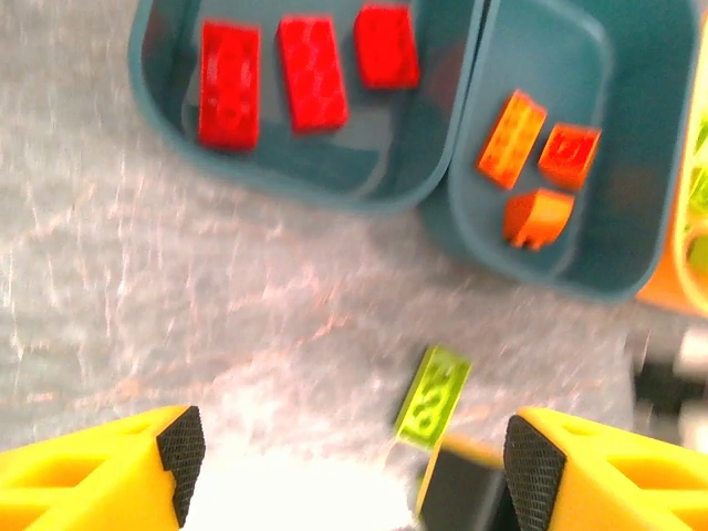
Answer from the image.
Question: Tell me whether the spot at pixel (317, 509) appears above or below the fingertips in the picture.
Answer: below

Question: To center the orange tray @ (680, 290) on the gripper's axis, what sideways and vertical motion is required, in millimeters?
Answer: right 223 mm / down 71 mm

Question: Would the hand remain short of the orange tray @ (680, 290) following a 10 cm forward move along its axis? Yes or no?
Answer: yes

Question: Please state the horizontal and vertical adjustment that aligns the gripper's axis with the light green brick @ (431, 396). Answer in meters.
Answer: right 0.052 m / down 0.134 m

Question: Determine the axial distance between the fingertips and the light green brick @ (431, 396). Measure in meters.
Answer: 0.157 m

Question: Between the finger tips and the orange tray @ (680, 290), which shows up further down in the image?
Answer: the finger tips

